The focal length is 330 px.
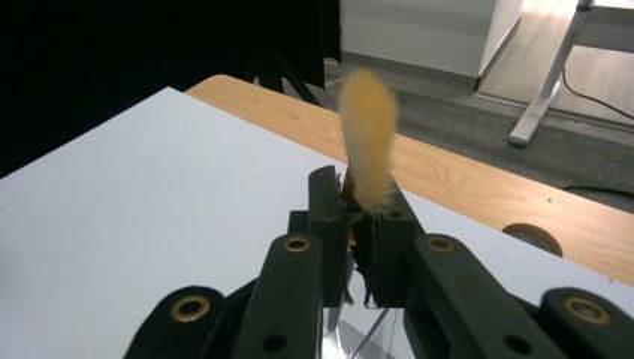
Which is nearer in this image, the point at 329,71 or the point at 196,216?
the point at 196,216

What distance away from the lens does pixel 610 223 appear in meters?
0.298

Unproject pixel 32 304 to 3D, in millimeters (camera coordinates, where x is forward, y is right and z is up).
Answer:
(282, -248, -110)

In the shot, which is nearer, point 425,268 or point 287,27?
point 425,268

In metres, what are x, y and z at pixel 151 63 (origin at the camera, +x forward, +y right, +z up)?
(1.006, -0.512, 0.360)

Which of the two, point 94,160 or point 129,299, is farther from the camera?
point 94,160

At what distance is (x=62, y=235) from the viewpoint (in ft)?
1.096

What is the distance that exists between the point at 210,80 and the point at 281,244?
0.579m

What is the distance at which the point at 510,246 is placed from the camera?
27.1 centimetres

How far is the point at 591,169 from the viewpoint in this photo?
118.7cm

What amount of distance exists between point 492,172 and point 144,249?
1.216ft

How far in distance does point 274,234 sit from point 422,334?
0.248 meters

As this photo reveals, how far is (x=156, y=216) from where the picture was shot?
1.115 feet

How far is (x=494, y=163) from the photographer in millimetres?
1258

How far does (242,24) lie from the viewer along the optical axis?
50.47 inches

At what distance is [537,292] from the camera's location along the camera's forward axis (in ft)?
0.797

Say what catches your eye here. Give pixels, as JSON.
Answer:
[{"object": "makeup brush", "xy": [368, 150]}]

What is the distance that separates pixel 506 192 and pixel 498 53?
5.835ft
